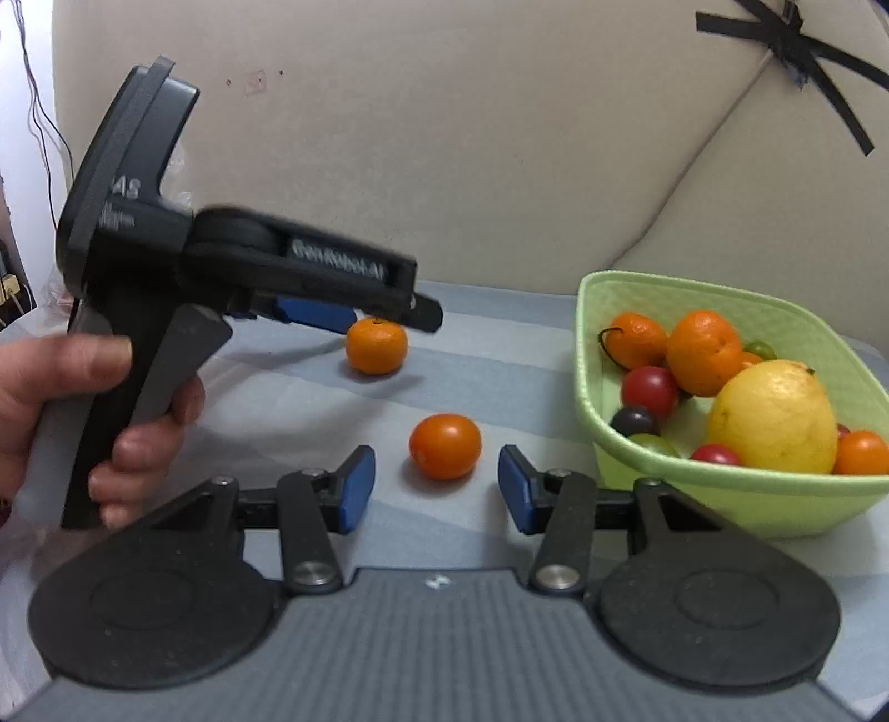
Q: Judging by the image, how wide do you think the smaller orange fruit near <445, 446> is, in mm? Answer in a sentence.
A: The smaller orange fruit near <445, 446> has a width of 30 mm.
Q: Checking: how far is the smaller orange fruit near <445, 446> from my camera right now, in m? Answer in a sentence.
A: The depth of the smaller orange fruit near <445, 446> is 0.162 m.
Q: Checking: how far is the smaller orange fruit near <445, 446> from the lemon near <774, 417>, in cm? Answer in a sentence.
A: Going straight from the smaller orange fruit near <445, 446> to the lemon near <774, 417> covers 13.0 cm.
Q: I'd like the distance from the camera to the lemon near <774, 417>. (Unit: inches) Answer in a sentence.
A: From where the picture was taken, the lemon near <774, 417> is about 4.4 in away.
